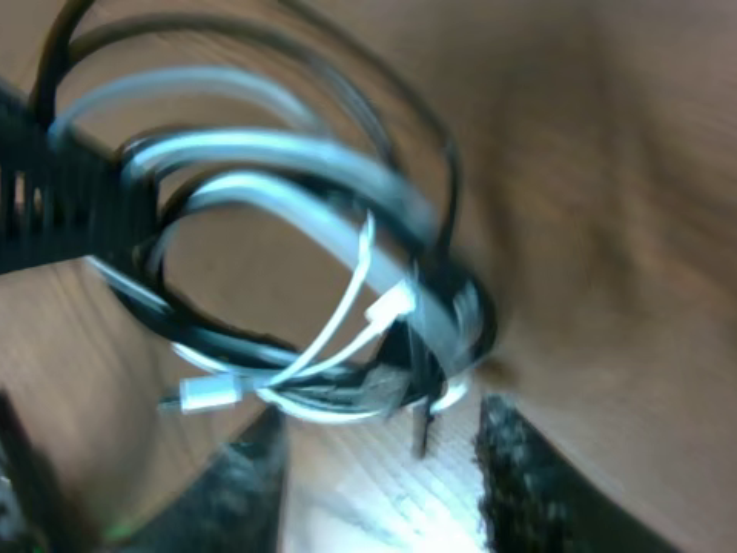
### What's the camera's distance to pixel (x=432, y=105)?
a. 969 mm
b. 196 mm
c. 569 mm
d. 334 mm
d.

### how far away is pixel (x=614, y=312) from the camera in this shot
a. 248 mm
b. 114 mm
a.

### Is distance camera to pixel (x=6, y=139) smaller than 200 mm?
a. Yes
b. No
a.

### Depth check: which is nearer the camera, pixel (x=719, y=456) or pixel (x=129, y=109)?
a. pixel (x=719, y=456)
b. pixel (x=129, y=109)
a.

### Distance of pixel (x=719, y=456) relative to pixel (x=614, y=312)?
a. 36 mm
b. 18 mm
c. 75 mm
c.

